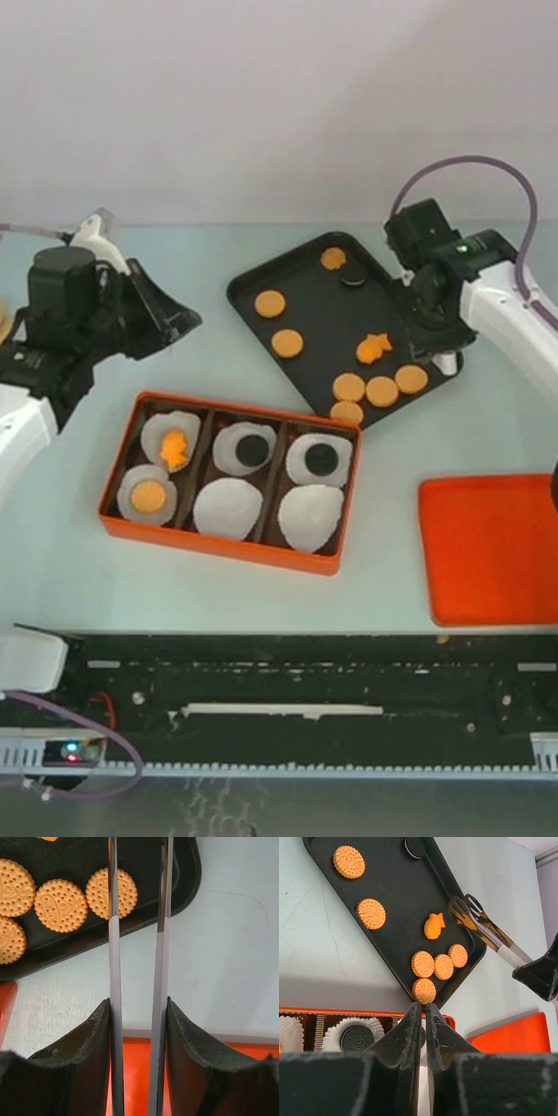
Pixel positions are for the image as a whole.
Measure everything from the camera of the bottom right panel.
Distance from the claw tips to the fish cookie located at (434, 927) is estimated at 33.4 cm.
